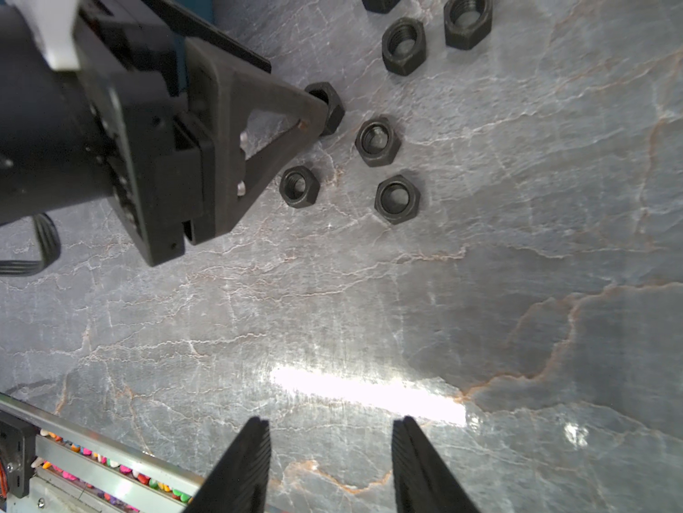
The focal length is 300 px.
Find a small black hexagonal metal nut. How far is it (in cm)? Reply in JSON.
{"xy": [399, 196], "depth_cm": 15.8}
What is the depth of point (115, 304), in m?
0.26
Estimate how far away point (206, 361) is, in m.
0.22
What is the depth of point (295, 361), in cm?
18.6
